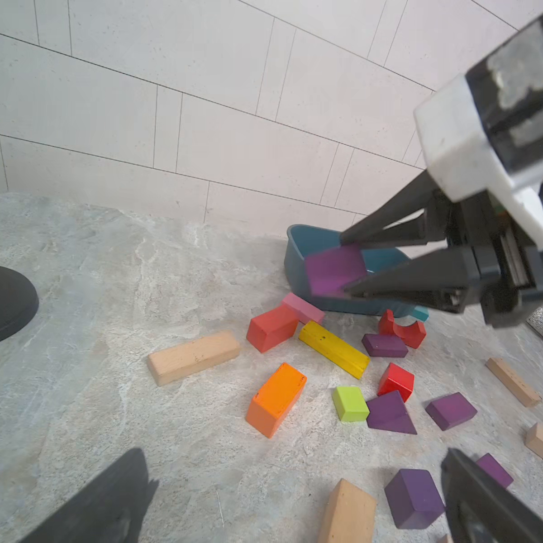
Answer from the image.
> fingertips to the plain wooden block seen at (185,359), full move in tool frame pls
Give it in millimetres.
Left 113 millimetres, down 116 millimetres and forward 178 millimetres
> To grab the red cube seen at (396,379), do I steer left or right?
Right
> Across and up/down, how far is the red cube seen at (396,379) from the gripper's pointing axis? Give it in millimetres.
Right 118 millimetres and down 174 millimetres
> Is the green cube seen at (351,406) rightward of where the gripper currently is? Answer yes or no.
Yes
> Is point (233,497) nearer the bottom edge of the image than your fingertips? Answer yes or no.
Yes
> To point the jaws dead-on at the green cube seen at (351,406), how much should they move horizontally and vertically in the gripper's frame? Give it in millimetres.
Right 57 millimetres and down 170 millimetres
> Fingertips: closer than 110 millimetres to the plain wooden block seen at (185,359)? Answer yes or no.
No
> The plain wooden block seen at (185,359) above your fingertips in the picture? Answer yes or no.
Yes
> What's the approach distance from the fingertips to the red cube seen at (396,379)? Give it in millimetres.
211 millimetres
